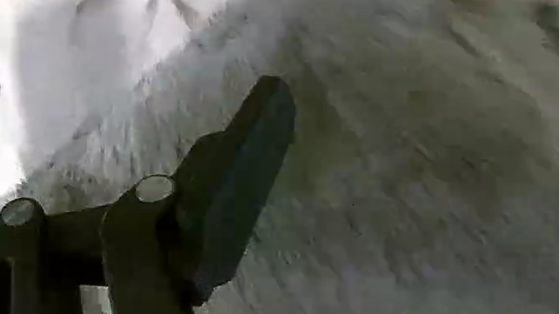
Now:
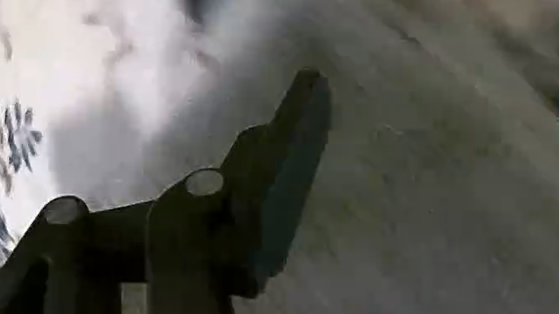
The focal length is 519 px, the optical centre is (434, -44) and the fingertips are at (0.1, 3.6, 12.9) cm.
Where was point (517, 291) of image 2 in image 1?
[538, 294]
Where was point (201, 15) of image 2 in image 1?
out of view
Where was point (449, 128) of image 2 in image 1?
[467, 106]
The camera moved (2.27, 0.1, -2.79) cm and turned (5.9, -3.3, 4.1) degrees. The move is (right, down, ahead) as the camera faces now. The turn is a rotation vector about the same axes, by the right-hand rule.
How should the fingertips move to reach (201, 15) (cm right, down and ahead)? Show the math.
In image 1: out of view, so can't triangulate
Estimated depth ≈ 27.5 cm
Right of the camera ≈ -13.4 cm
Down from the camera ≈ 3.4 cm
From the fingertips = (right, down, depth) - fingertips = (-13.4, 3.4, 27.5) - (0.1, 3.6, 12.9) = (-13.5, -0.2, 14.6) cm
Between the fingers? no
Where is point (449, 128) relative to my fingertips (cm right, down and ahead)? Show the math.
In image 1: (467, 106)
Lens distortion: small
With the camera's turn undone = (467, 106) rotated by (-5.9, 3.3, -4.1) degrees = (512, 163)
Parallax in x = 512 - 449 = 63 px
Pixels from centre = 512 - 434 = 78 px
Depth = (focal length * move right - pixels from centre * move ahead) / parallax = (519 * 2.27 - 78 * (-2.79)) / 63 = (1178.13 - (-217.62)) / 63 = 1395.75 / 63 = 22.2 cm
Right of the camera ≈ 0.7 cm
Down from the camera ≈ 7.7 cm
From the fingertips = (right, down, depth) - fingertips = (0.7, 7.7, 22.2) - (0.1, 3.6, 12.9) = (0.6, 4.1, 9.3) cm
Between the fingers? no
